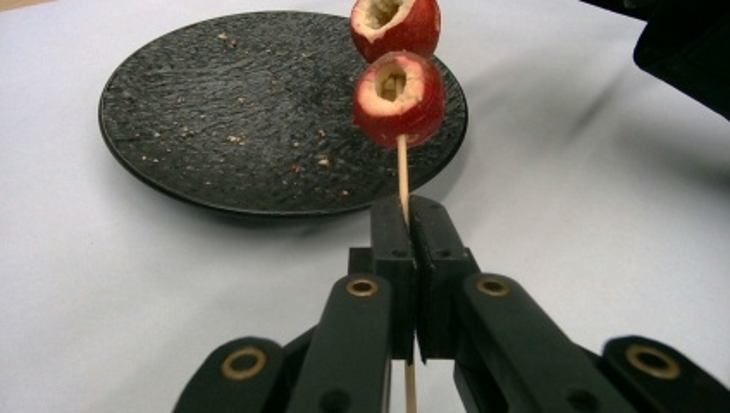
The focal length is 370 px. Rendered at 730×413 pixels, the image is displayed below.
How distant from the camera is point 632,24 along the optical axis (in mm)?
408

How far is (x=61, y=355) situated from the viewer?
134mm

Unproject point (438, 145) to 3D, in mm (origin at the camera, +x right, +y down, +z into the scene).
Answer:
(41, -33, 204)

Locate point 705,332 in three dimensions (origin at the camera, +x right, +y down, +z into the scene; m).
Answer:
(0.152, 0.056, 0.164)

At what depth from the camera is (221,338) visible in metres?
0.144

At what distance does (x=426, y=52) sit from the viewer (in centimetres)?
11.5

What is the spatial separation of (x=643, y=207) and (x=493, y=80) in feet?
0.474

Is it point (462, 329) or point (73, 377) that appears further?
point (73, 377)

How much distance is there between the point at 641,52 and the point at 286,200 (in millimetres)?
237

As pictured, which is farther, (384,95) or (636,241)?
(636,241)

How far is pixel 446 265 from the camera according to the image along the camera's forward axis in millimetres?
76

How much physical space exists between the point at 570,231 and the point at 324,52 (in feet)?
0.665

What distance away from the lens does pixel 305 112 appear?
22.9 centimetres

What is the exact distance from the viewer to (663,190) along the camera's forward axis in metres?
0.227

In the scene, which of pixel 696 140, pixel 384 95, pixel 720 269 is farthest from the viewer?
pixel 696 140

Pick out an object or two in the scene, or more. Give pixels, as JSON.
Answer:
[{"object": "wooden skewer", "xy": [403, 178]}]

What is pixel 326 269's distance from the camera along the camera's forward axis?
0.553 ft

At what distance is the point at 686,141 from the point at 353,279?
307 mm
